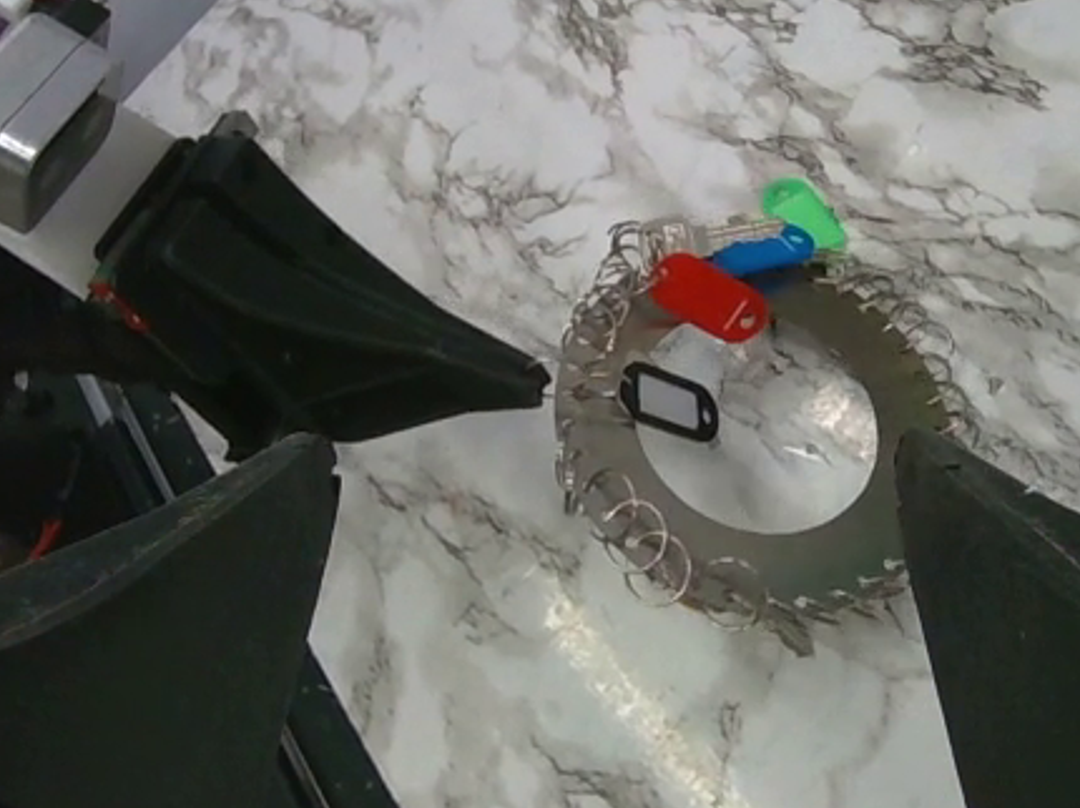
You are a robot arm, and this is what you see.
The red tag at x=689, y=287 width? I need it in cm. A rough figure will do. 2 cm.
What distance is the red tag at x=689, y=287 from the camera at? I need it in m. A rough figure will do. 0.35 m.
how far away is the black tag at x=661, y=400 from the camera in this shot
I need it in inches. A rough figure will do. 14 in.
